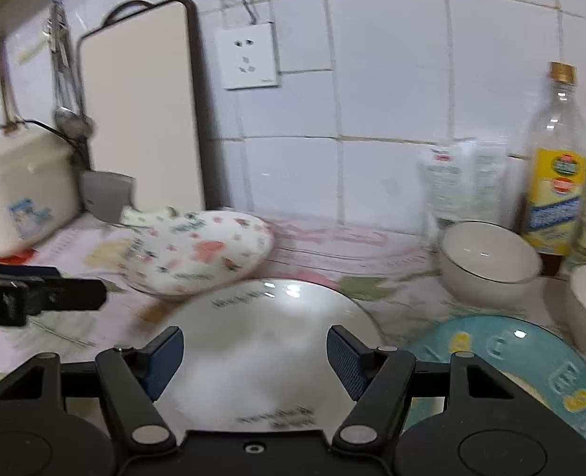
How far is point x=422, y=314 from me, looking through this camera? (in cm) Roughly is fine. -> 34
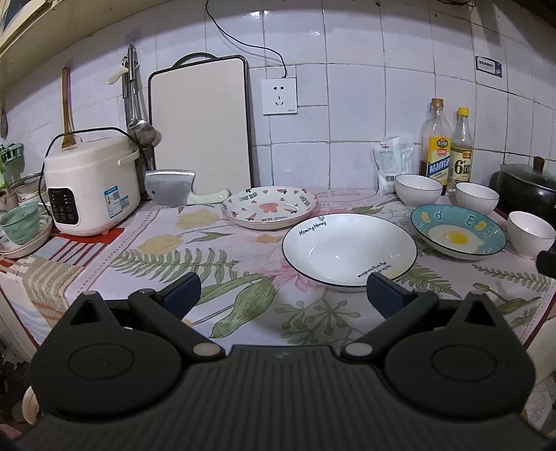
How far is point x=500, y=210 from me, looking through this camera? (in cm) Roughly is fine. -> 52
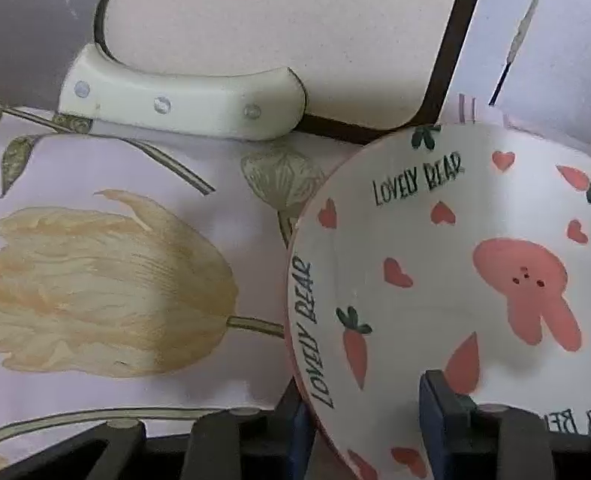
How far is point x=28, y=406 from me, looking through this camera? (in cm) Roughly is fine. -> 16
